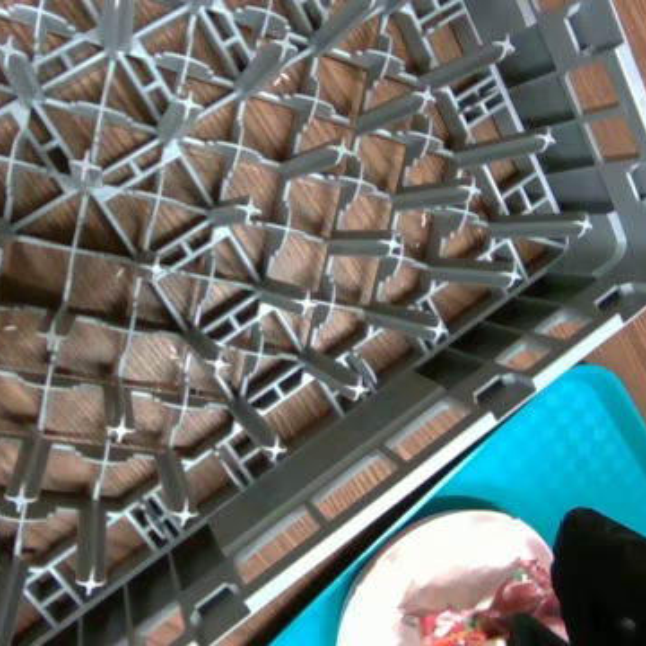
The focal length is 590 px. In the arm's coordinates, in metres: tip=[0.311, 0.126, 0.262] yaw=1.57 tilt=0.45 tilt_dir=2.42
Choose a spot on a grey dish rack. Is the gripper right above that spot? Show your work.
Grey dish rack: at (585, 203)
Where the gripper would land: (141, 330)
Gap right in the picture ~ 0.283 m
Gap up in the picture ~ 0.078 m
Picture right, in the arm's axes = (cos(yaw), sin(yaw)) = (cos(1.57), sin(1.57)) = (0.001, 1.000)
Picture up, in the arm's axes = (-sin(yaw), cos(yaw)) = (-1.000, 0.001)
Move = gap right * picture right + gap up * picture up = 0.283 * (0.001, 1.000) + 0.078 * (-1.000, 0.001) = (-0.078, 0.283) m
Target = tip + move = (0.311, 0.126) + (-0.078, 0.283) = (0.233, 0.409) m
Length of the move = sqrt((-0.078)**2 + 0.283**2) = 0.294 m
Lined up (within 0.02 m)? 0.294 >= 0.02, so no
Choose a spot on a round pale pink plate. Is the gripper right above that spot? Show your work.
Round pale pink plate: at (438, 571)
Where the gripper would land: (141, 330)
Gap right in the picture ~ 0.198 m
Gap up in the picture ~ -0.176 m
Picture right, in the arm's axes = (cos(yaw), sin(yaw)) = (cos(1.57), sin(1.57)) = (0.001, 1.000)
Picture up, in the arm's axes = (-sin(yaw), cos(yaw)) = (-1.000, 0.001)
Move = gap right * picture right + gap up * picture up = 0.198 * (0.001, 1.000) + (-0.176) * (-1.000, 0.001) = (0.176, 0.198) m
Target = tip + move = (0.311, 0.126) + (0.176, 0.198) = (0.487, 0.324) m
Length of the move = sqrt(0.176**2 + 0.198**2) = 0.265 m
Lined up (within 0.02 m)? 0.265 >= 0.02, so no
